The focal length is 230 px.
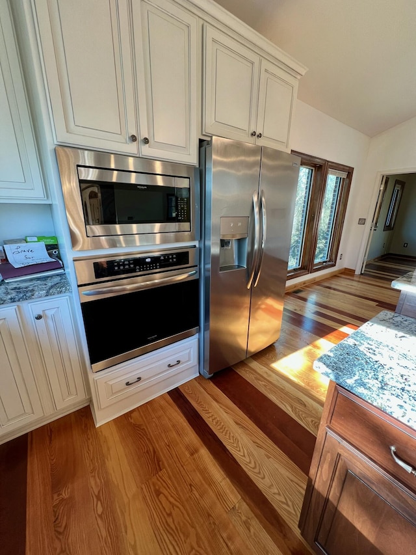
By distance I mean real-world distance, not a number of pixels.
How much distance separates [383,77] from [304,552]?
4224 millimetres

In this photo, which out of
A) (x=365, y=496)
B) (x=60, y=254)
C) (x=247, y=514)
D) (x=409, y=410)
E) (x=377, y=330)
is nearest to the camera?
(x=409, y=410)

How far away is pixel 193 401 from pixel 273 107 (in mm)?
2289

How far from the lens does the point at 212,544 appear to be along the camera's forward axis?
99 centimetres

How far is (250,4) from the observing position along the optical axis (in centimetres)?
172

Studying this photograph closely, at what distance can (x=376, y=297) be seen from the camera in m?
3.68

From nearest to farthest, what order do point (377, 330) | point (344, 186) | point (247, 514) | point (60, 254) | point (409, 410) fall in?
point (409, 410) → point (377, 330) → point (247, 514) → point (60, 254) → point (344, 186)

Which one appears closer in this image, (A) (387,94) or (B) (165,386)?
(B) (165,386)

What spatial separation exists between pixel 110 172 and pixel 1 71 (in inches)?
31.6

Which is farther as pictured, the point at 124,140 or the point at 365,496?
the point at 124,140

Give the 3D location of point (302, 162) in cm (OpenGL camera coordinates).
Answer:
(134, 163, -322)

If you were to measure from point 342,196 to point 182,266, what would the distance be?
13.3ft

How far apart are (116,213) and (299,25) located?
7.53 ft

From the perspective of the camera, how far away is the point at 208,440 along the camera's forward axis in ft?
4.62

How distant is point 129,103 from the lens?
114cm

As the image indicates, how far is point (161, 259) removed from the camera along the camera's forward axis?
1.44 meters

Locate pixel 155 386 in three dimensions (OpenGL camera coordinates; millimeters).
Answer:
(-387, -808, -1684)

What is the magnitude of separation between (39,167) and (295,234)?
336 centimetres

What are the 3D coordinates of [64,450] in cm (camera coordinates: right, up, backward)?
(-84, -101, -134)

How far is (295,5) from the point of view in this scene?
1.75 meters

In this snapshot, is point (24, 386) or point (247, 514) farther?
point (24, 386)

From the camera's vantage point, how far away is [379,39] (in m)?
2.15

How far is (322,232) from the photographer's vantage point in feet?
14.0
